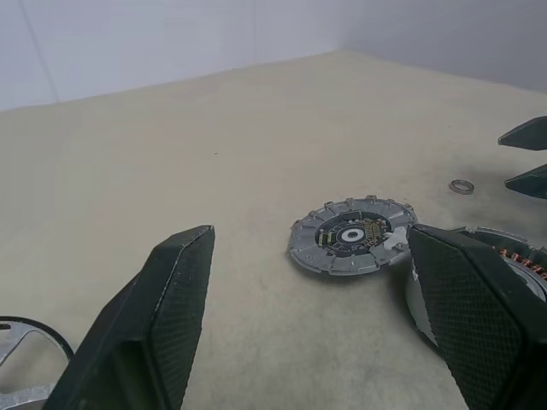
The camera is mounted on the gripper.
### Is it the surface at [212, 159] or the surface at [415, 263] that's closer to the camera?
The surface at [415, 263]

### From the camera, how far is the surface at [364, 131] (millimetres)?
411 millimeters

### In terms of distance from the camera, does the surface at [438, 281] exceed the surface at [255, 196]?
No

### Compare the depth of the surface at [327, 317] and the surface at [466, 178]. Which is farther?
The surface at [466, 178]

### The surface at [415, 263] is how far from the surface at [438, 281] (millimetres)?
16 millimeters

### Give the 3D distance separating the surface at [466, 178] and the surface at [255, 196]. Answer in millimetres.
197 millimeters

